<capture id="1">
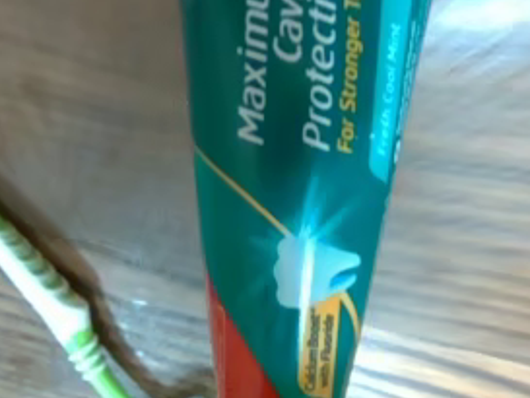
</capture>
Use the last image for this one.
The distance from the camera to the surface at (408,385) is 17.9 cm.
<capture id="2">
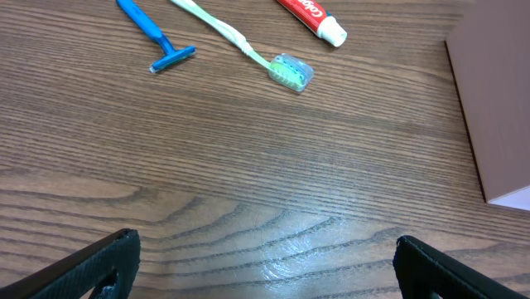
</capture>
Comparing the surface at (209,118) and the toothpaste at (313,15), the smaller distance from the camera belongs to the surface at (209,118).
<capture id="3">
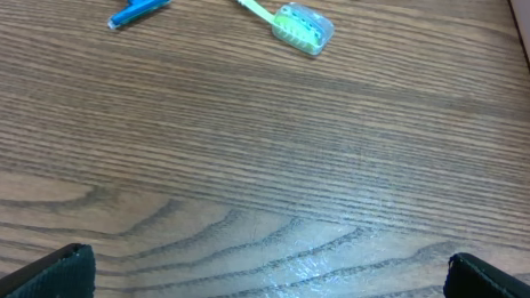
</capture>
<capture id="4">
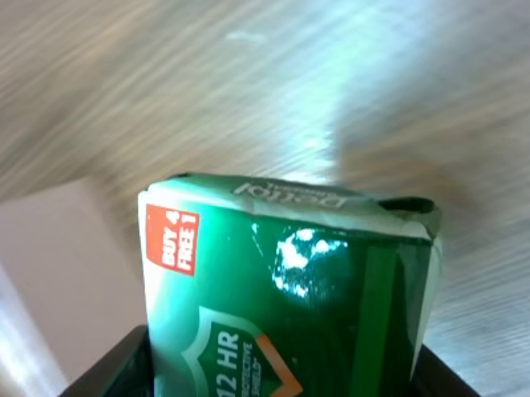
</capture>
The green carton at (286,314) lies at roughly 6.8 cm from the camera.
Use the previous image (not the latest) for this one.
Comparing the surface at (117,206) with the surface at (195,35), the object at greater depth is the surface at (195,35).
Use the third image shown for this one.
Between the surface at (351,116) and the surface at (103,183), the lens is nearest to the surface at (103,183).
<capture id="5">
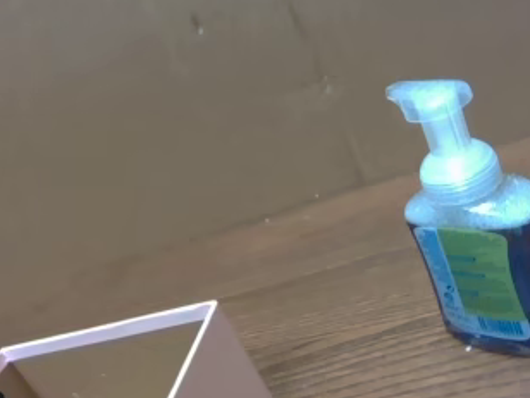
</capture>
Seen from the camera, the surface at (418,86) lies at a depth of 29.9 cm.
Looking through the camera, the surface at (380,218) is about 55.6 cm away.
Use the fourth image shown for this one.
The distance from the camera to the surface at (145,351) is 8.5 cm.
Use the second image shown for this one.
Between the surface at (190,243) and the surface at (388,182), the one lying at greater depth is the surface at (388,182).
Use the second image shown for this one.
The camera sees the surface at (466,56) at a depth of 23.7 cm.
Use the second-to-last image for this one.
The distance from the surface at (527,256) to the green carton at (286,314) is 20.7 cm.
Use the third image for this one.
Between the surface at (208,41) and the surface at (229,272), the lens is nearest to the surface at (229,272).
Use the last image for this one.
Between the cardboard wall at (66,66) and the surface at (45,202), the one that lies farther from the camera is the surface at (45,202).
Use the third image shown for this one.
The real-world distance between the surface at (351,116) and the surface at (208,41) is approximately 10.0 cm.
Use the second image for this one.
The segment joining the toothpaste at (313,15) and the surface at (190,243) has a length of 23.1 cm.
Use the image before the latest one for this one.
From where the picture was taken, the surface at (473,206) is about 22.6 cm away.
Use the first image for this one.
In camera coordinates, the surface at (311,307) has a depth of 6.5 cm.
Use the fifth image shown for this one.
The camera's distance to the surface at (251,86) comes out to 61.2 cm.
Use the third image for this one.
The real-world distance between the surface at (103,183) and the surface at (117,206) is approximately 1.5 cm.
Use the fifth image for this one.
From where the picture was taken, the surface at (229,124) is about 63.8 cm away.
